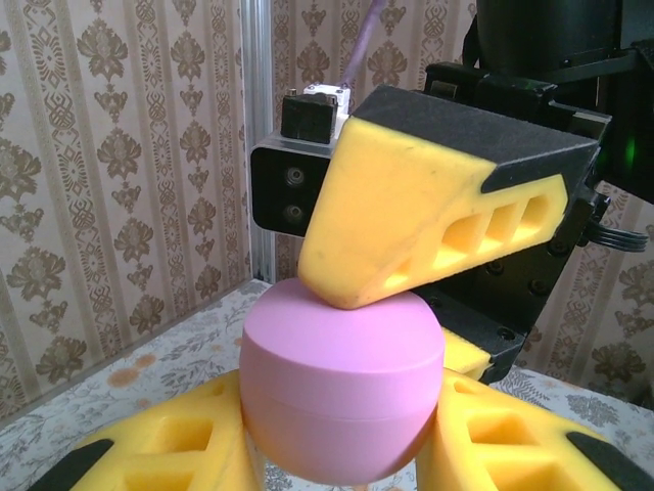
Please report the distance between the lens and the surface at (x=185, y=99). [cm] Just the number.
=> 65.1
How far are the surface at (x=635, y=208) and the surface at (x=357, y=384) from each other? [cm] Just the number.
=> 62.6
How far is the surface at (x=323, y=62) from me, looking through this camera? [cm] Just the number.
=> 69.4
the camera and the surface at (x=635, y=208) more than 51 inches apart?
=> No
